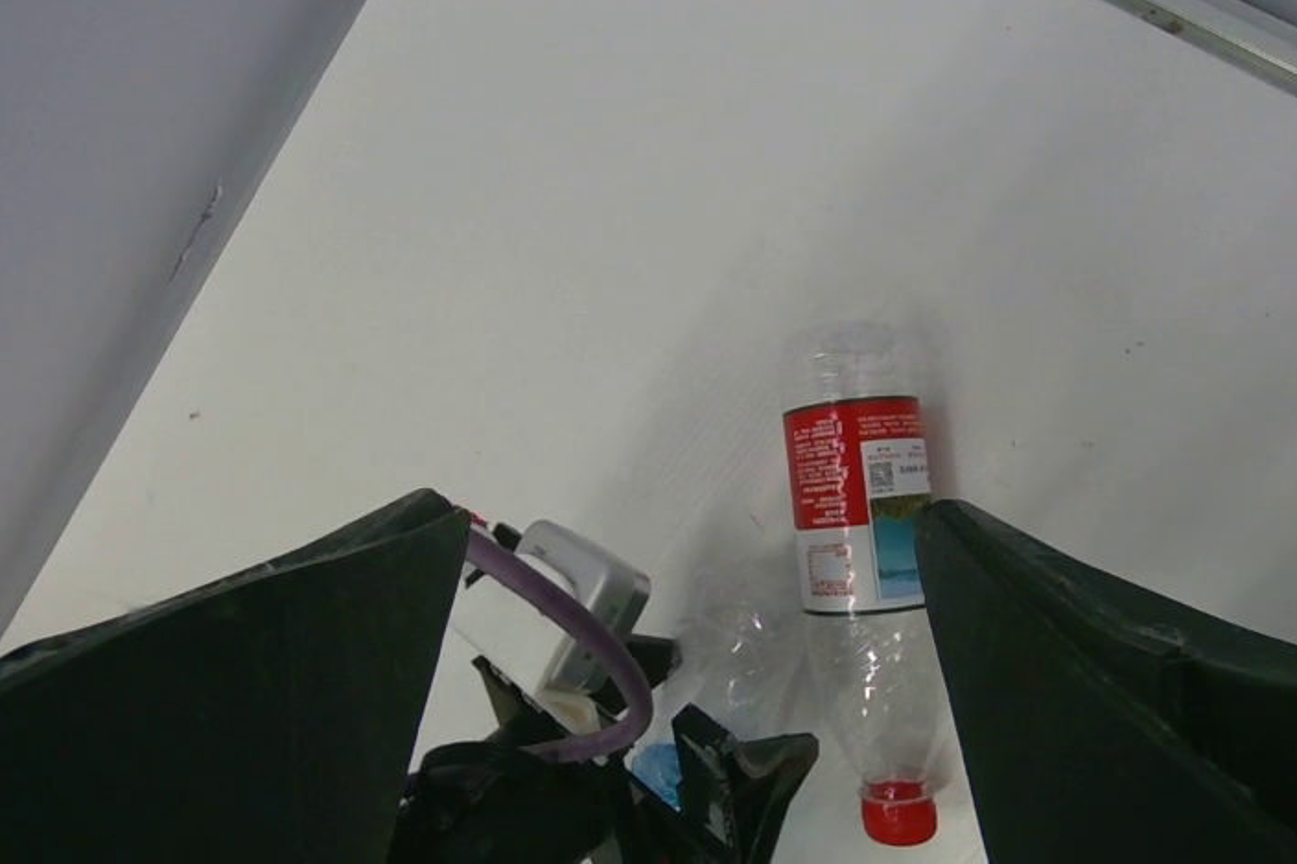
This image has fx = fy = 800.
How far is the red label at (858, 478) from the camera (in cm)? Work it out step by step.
Physical size ≈ 5.1 cm
Endpoints: (850, 402), (863, 523)
Apparent size = √((863 - 850)² + (523 - 402)²) = 122 px
Depth = focal length · physical size / apparent size = 800 · 5.1 / 122 = 33.4 cm
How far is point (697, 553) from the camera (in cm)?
42.9
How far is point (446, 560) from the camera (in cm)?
14.2
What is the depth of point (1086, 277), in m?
0.358
